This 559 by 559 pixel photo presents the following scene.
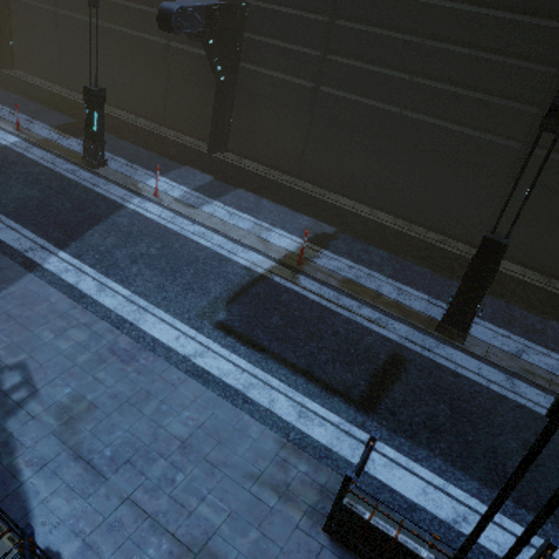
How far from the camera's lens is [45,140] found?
55.3 feet

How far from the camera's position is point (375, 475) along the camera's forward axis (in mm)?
8795

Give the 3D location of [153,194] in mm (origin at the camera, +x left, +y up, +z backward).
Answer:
(3739, 2488, -15044)

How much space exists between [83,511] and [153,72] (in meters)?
16.5

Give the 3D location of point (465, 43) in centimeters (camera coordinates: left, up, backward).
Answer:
(-459, 601, -1405)

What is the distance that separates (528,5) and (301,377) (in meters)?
10.4

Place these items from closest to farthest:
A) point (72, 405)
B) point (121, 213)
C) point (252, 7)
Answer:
point (72, 405), point (121, 213), point (252, 7)

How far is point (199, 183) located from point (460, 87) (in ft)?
25.3

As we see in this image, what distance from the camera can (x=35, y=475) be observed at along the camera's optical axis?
7.35m

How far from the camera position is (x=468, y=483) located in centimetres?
909

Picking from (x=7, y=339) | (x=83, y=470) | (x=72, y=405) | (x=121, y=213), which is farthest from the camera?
(x=121, y=213)

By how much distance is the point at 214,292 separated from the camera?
11.8m

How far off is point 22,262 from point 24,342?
2669mm

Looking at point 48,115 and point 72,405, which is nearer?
point 72,405

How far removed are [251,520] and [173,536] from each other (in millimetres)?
1133

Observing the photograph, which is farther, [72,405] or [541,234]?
[541,234]

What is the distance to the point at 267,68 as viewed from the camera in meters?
17.0

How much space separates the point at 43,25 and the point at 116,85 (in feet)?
14.6

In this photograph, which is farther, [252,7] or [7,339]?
[252,7]

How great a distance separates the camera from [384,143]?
16255 millimetres

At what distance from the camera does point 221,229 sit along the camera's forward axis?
14.2 metres

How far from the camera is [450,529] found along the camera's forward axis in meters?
8.31

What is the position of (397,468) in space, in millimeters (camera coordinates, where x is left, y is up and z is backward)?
(-1808, -3014, -8996)
